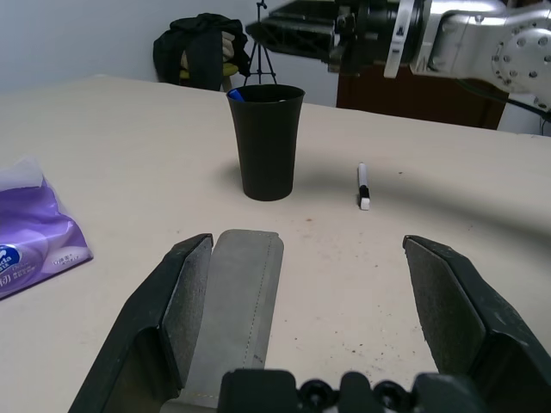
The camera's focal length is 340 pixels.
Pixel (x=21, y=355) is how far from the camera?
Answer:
22.2 cm
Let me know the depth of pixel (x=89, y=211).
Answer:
37.5 cm
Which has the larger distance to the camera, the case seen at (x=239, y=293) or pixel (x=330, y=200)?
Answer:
Pixel (x=330, y=200)
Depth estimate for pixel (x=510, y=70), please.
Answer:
24.8 cm
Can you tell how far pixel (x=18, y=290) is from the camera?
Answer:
27.2 cm
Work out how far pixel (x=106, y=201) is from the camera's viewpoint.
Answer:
39.1 cm
